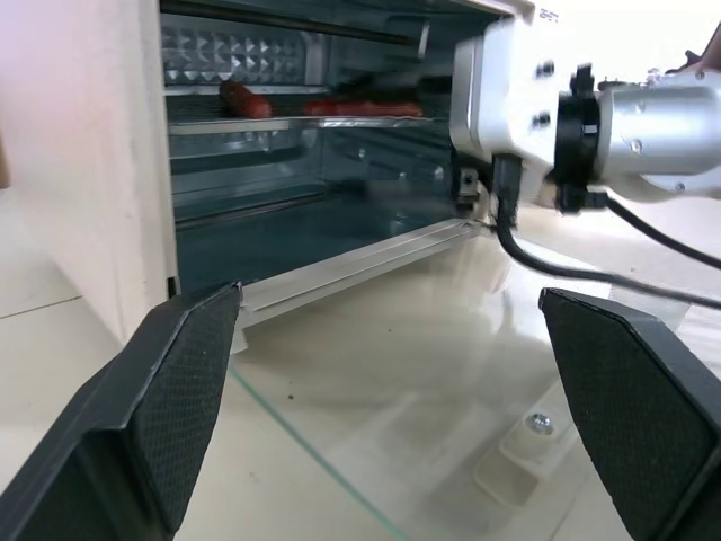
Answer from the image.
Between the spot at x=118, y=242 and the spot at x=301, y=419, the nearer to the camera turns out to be the spot at x=118, y=242.
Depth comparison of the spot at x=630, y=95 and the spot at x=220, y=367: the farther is the spot at x=630, y=95.
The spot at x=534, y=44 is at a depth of 18.1 centimetres.
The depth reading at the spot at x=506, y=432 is 23.5 centimetres.
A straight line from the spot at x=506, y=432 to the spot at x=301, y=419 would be 10.9 centimetres long.
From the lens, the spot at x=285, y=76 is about 36.3 centimetres away.
